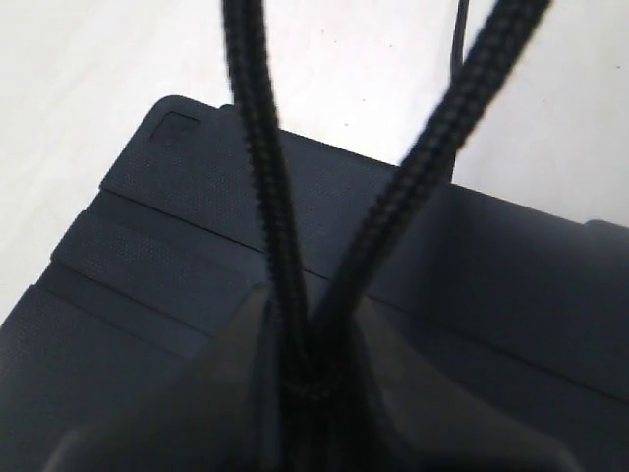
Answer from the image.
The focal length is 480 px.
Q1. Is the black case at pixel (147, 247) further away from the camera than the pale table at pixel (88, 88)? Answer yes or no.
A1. No

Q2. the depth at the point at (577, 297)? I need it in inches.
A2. 7.1

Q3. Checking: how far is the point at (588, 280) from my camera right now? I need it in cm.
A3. 18.3

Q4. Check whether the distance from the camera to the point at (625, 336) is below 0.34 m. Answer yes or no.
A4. Yes

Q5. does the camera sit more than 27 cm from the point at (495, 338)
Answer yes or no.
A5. No

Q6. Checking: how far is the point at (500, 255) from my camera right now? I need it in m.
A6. 0.191

